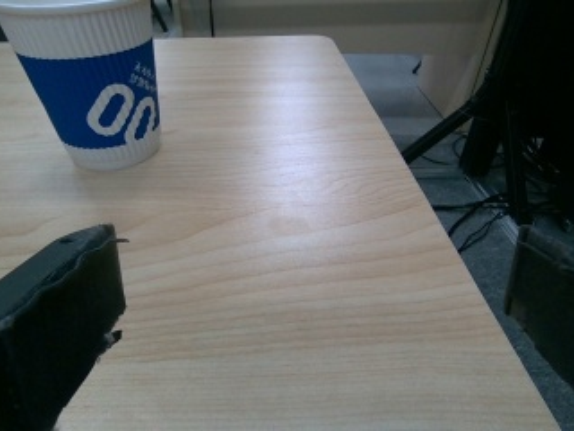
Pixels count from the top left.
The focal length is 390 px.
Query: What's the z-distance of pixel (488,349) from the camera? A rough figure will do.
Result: 14 cm
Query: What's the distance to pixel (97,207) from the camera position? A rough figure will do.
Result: 21 cm
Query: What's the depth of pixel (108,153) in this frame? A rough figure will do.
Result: 22 cm
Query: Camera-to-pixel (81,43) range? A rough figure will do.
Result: 18 cm
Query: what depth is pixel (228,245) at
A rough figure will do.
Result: 18 cm
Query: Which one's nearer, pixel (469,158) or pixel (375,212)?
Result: Pixel (375,212)
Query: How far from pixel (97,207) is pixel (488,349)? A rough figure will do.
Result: 19 cm
